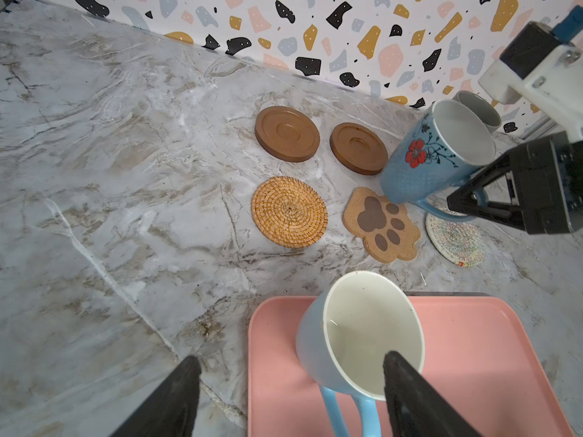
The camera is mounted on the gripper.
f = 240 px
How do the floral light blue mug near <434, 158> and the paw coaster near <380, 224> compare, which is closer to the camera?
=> floral light blue mug
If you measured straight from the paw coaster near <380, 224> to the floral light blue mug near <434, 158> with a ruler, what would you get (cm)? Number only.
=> 13.1
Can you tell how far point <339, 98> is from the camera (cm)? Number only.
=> 51.3
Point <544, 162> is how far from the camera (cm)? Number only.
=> 17.9
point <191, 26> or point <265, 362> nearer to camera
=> point <265, 362>
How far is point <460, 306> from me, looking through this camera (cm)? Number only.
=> 33.5
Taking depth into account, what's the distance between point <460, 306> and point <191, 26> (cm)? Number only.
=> 62.8
